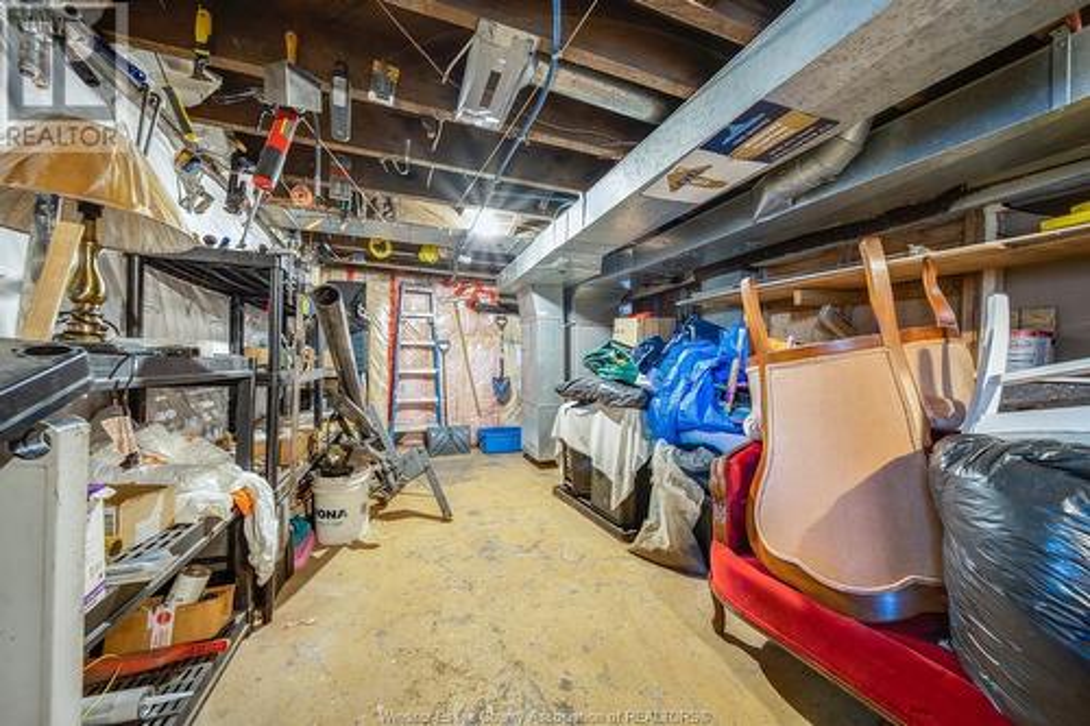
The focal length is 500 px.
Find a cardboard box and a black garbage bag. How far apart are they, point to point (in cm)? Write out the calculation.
Cardboard box: at (184, 622), depth ≈ 148.0 cm
Black garbage bag: at (602, 393), depth ≈ 248.0 cm
Difference in the image plane ≈ 149.9 cm
Depth difference = 248.0 - 148.0 = 100.0 cm
Straight-line distance = sqrt(difference in the image plane^2 + depth difference^2) = sqrt(149.9^2 + 100.0^2) = 180.2 cm
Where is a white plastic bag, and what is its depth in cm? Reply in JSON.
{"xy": [672, 517], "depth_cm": 203.6}
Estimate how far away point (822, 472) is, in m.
1.33
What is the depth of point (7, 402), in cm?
72.5
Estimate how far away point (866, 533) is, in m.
1.24
